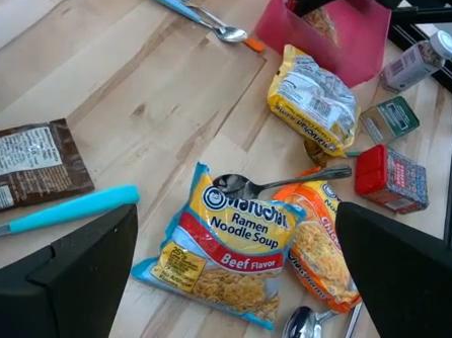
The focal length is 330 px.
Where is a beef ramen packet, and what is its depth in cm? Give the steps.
Position in the image: (218, 265)
Edge pixels: (201, 301), (240, 198)
Apparent size = √((240 − 201)² + (301 − 198)²) = 110 px
Real size ≈ 9.8 cm
Depth = focal length × real size ÷ apparent size = 330 × 9.8 ÷ 110 = 29.4 cm
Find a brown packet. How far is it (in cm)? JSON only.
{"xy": [15, 167], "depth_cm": 27.4}
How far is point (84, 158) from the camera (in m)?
0.314
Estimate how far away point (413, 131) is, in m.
0.553
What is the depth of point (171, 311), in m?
0.292
